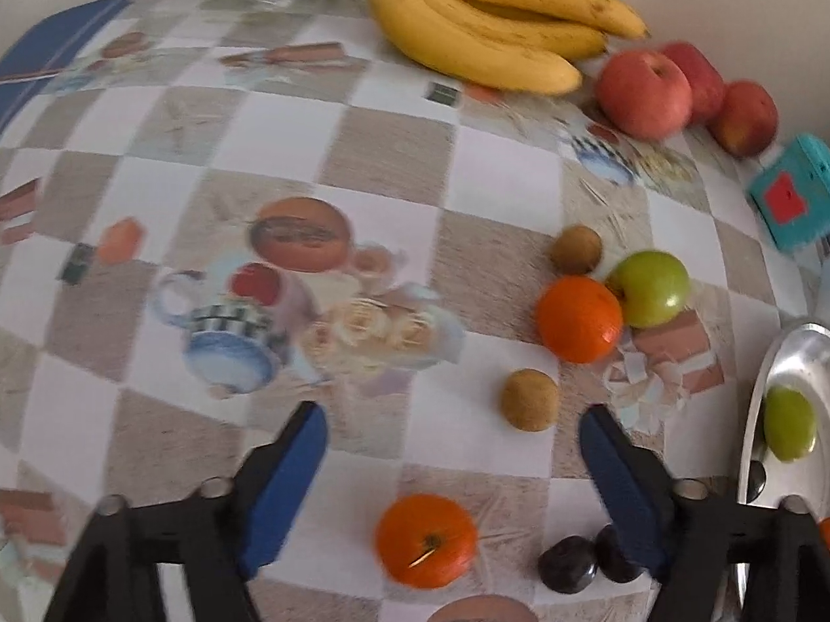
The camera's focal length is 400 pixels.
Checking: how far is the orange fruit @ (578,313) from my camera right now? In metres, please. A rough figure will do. 0.16 m.
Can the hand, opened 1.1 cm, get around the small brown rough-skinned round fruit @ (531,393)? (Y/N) N.
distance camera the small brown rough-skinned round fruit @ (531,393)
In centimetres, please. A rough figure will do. 16 cm.
